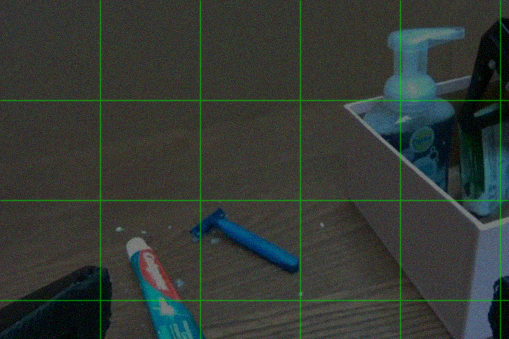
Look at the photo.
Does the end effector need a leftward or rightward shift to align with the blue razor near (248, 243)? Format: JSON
{"value": "left"}
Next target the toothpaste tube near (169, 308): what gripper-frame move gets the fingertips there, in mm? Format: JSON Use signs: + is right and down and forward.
{"right_mm": -94, "down_mm": 159, "forward_mm": 138}
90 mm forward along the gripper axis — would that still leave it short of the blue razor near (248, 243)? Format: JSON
{"value": true}
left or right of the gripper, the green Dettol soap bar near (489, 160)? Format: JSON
{"value": "right"}
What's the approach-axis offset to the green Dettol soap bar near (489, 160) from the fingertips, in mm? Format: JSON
{"value_mm": 234}
